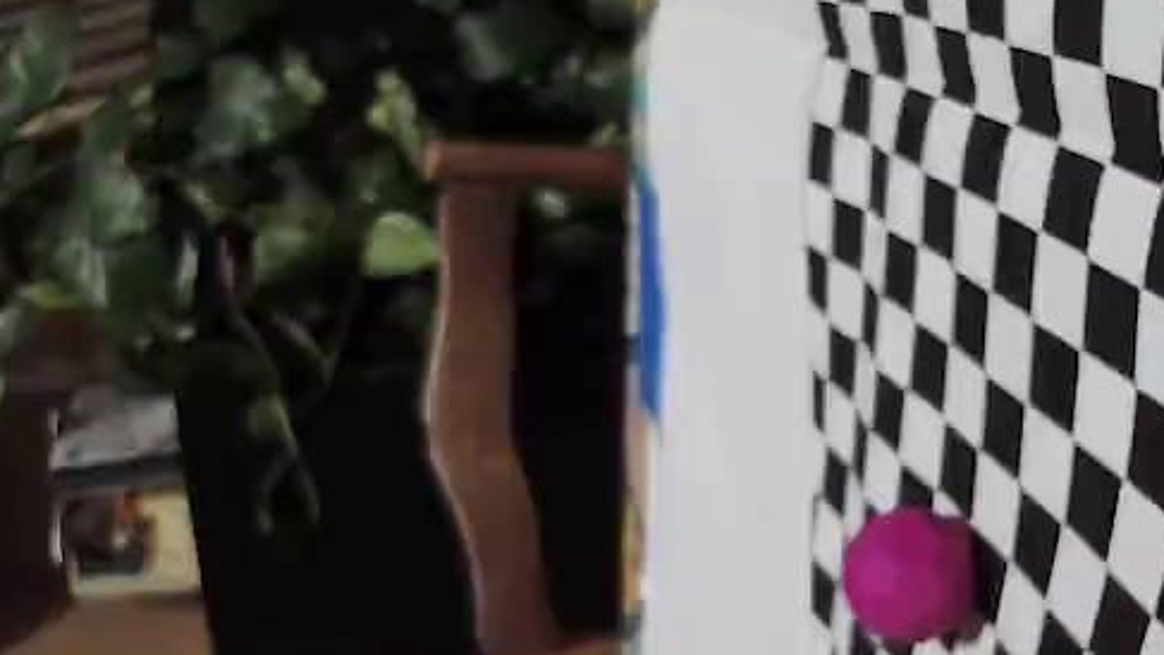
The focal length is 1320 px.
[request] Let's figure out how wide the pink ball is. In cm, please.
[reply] 3.1
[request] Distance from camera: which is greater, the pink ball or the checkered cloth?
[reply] pink ball
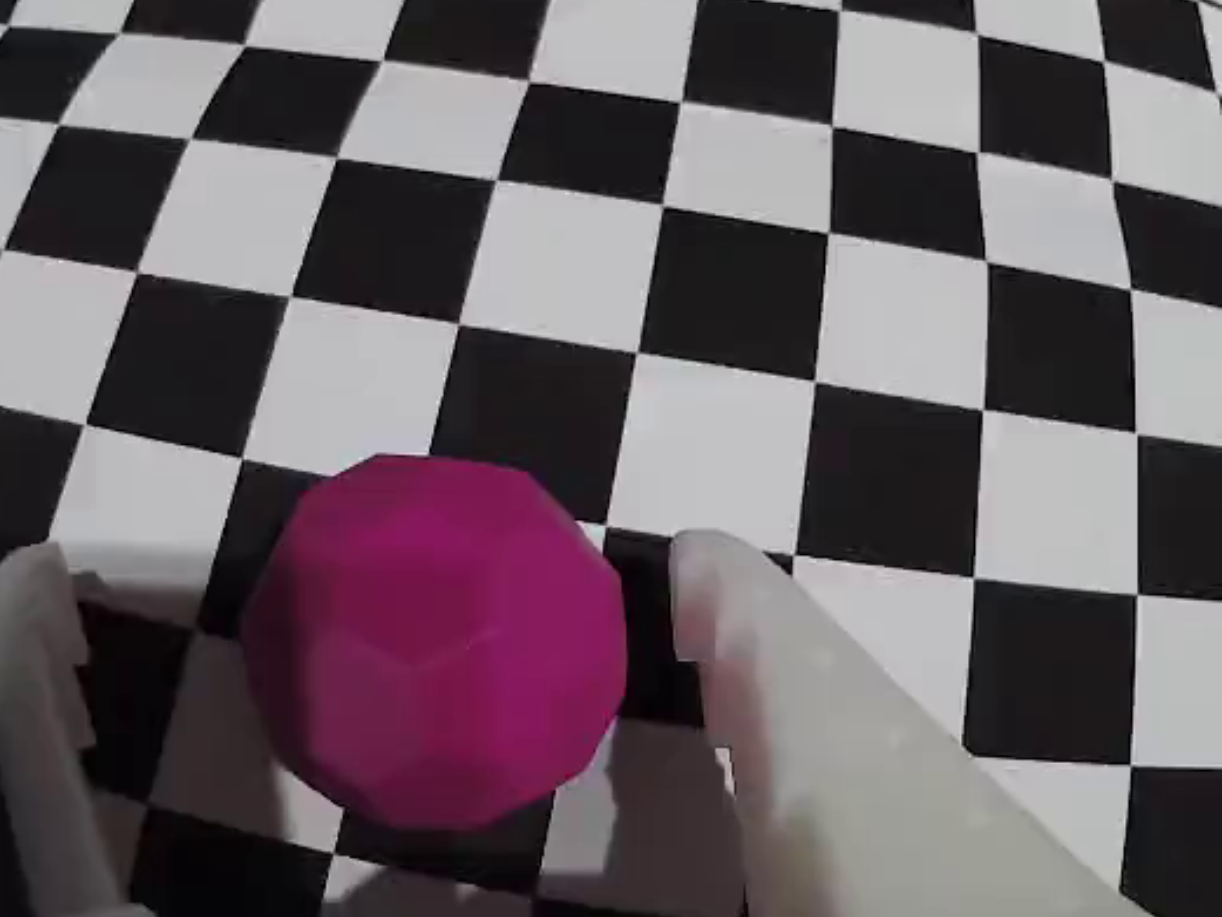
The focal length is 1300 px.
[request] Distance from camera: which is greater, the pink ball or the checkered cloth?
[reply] checkered cloth
